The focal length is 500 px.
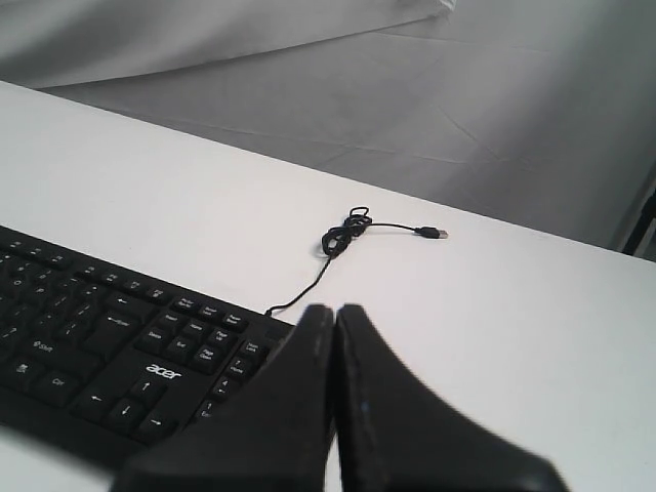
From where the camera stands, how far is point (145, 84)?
3.672 ft

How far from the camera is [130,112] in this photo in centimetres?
117.0

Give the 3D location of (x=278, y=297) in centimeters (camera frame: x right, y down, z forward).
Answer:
(-4.3, 6.2, 44.0)

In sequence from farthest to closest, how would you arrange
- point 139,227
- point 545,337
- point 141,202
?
point 141,202
point 139,227
point 545,337

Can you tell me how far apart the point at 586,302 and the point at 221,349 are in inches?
15.24

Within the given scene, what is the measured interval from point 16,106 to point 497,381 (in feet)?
2.277

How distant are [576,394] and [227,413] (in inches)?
16.22

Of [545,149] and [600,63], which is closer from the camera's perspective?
[600,63]

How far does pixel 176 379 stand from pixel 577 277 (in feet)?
1.496

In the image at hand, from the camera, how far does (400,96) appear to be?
103.1cm

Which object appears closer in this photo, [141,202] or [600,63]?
[141,202]

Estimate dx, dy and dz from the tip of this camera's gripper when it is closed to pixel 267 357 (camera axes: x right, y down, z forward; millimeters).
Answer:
(-43, 55, 224)

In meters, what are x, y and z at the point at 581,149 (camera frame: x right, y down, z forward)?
(0.498, -0.151, 0.998)

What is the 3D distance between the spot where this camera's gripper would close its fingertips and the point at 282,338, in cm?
24.6

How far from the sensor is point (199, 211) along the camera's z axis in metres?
0.543

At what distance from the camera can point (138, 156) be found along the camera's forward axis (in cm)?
63.2

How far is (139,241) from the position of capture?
47.7 centimetres

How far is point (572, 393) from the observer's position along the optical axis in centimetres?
40.6

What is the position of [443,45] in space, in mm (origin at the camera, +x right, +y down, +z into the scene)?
(220, -343, 964)

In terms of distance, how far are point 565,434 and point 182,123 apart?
1.011 metres

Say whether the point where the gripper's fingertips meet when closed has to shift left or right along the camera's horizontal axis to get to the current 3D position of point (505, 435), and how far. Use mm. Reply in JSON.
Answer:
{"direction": "right", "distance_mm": 124}

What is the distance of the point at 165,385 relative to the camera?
31.2cm

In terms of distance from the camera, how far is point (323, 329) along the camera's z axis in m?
0.100

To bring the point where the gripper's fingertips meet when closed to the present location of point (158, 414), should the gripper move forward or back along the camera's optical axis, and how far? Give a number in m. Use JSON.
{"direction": "forward", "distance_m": 0.172}

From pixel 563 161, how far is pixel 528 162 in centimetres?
6.4

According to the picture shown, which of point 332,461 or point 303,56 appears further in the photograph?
point 303,56

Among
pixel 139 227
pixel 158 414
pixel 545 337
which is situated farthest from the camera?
pixel 139 227
